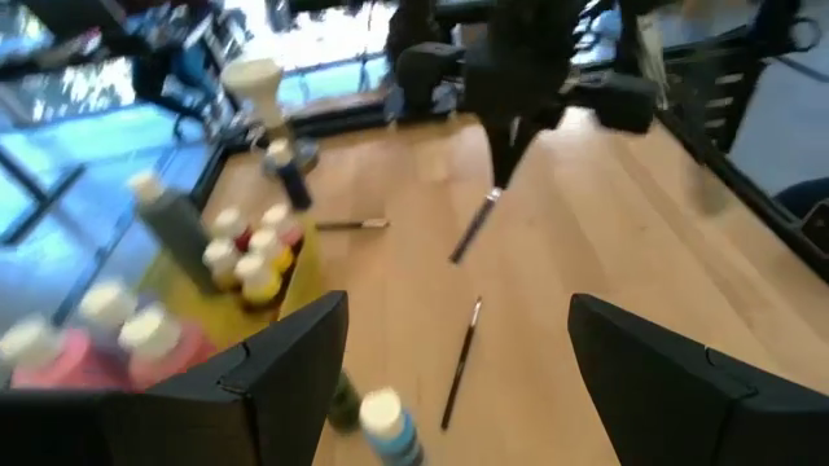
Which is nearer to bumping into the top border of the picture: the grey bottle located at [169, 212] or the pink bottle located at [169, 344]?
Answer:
The grey bottle
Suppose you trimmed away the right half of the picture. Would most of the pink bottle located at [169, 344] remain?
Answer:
Yes
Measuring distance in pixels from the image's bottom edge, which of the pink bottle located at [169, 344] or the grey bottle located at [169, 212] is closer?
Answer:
The pink bottle
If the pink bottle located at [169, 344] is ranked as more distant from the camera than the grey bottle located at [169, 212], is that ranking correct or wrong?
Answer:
Wrong
